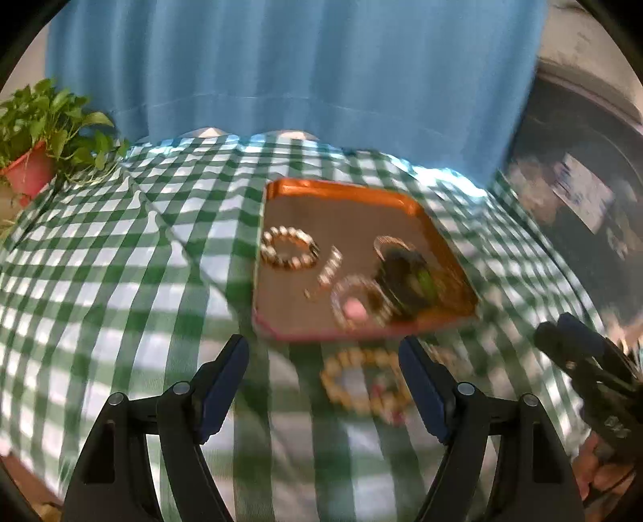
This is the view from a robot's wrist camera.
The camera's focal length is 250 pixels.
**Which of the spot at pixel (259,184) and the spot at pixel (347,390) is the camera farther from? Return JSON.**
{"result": "spot at pixel (259,184)"}

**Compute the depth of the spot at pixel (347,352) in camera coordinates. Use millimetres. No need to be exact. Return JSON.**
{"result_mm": 203}

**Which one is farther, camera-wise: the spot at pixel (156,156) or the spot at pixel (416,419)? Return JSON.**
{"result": "spot at pixel (156,156)"}

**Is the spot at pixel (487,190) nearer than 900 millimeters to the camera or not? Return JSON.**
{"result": true}

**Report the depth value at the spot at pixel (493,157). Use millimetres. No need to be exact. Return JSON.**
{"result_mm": 453}

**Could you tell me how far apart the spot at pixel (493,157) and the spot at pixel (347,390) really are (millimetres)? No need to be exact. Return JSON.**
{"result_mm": 616}

